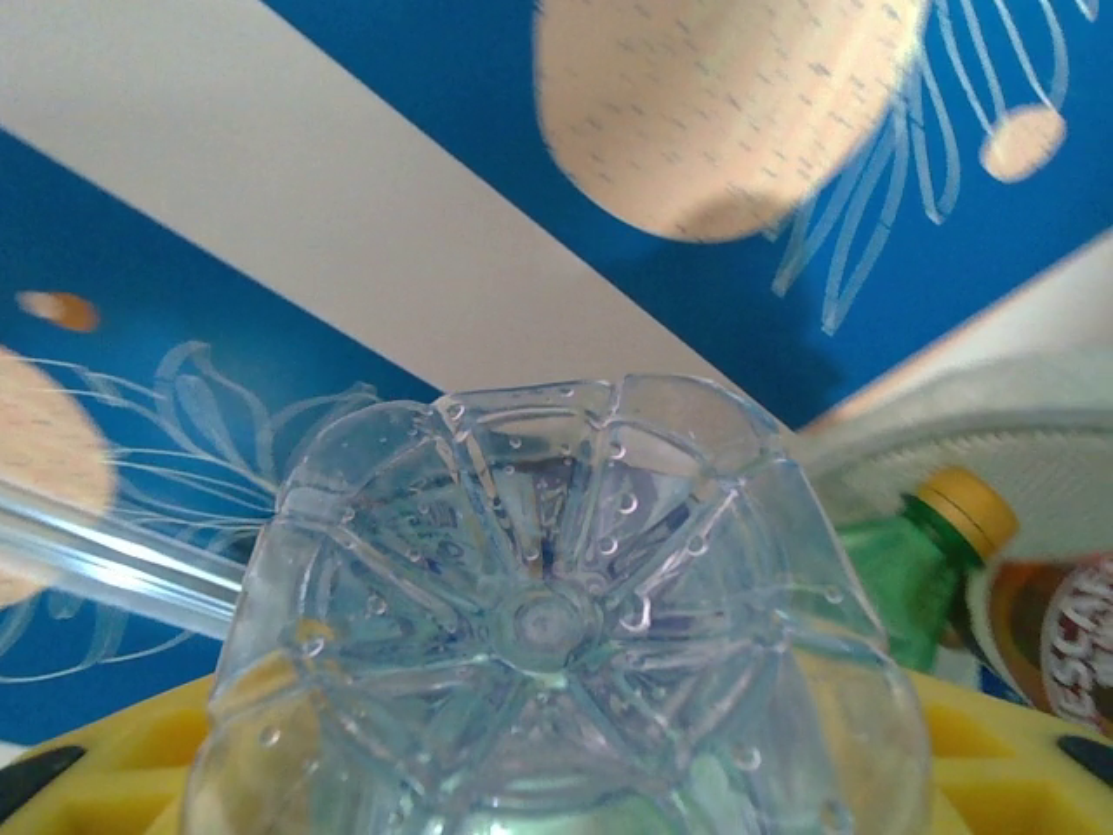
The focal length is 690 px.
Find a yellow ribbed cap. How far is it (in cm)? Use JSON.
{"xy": [957, 494], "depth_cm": 21.4}
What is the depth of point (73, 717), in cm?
43.9
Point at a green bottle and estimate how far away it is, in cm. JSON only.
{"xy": [913, 557], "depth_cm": 21.7}
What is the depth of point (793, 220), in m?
0.351
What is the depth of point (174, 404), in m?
0.419
